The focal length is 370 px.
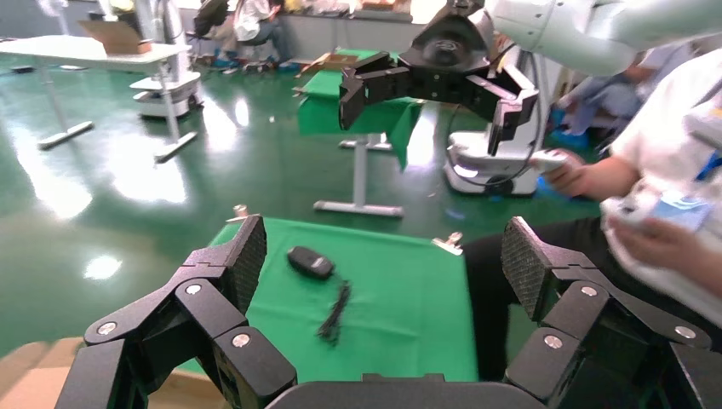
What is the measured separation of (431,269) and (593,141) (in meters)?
3.512

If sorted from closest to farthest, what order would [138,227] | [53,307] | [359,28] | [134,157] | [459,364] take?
[459,364], [53,307], [138,227], [134,157], [359,28]

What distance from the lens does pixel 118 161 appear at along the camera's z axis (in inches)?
119.21

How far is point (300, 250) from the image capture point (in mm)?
818

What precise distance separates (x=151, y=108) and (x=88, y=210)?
1.782 m

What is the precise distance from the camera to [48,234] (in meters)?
2.220

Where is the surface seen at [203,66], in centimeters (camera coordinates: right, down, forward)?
(-247.1, -222.6, 573.3)

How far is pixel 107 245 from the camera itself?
7.130ft

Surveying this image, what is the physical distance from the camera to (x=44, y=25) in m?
5.330

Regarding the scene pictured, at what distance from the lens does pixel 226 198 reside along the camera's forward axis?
2.649 meters

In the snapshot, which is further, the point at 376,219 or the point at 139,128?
the point at 139,128

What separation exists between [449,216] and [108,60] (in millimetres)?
2625

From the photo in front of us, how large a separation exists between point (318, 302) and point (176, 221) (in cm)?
201.4

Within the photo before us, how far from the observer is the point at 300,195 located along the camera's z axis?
273.3 centimetres

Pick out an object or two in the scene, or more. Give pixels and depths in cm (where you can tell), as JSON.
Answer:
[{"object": "seated person", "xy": [673, 249]}, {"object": "black mouse", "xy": [310, 261], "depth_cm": 79.2}]

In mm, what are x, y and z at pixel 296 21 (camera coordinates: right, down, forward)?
(-947, -2724, 5363)

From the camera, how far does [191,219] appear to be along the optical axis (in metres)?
2.426

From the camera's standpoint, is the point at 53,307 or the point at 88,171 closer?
the point at 53,307
